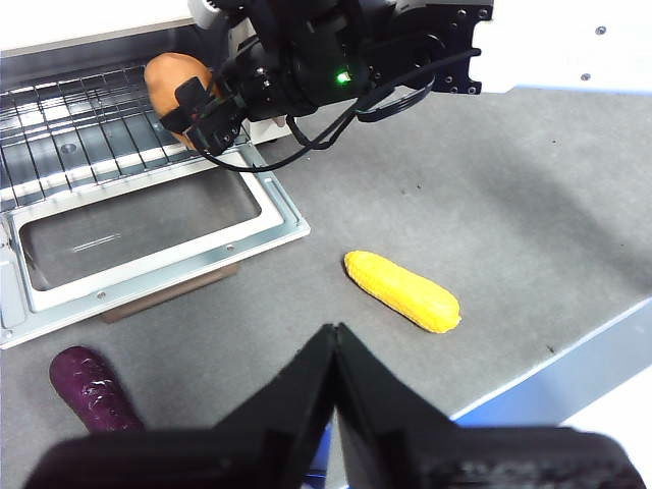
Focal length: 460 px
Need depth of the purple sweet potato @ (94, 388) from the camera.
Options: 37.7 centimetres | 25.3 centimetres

37.7 centimetres

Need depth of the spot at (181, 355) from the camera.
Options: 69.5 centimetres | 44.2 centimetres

44.2 centimetres

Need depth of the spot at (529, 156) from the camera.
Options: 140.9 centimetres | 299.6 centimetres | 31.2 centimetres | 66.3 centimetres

66.3 centimetres

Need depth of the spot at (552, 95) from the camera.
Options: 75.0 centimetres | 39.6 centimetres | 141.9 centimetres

75.0 centimetres

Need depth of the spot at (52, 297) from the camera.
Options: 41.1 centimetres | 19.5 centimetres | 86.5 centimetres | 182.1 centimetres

41.1 centimetres

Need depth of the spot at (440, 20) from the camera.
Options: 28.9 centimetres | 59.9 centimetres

28.9 centimetres

